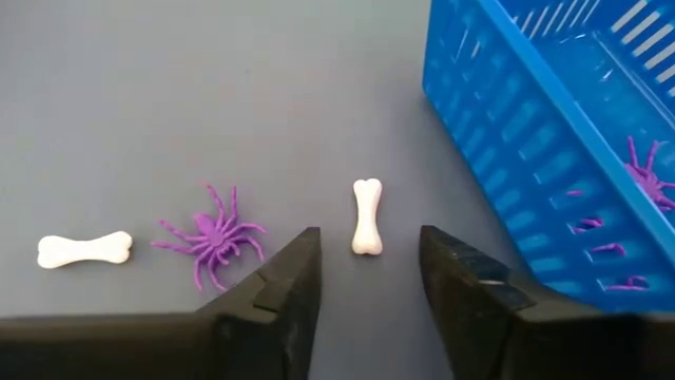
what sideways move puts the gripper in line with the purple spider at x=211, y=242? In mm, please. 50 to the left
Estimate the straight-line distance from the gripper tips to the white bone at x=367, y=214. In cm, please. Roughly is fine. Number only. 1
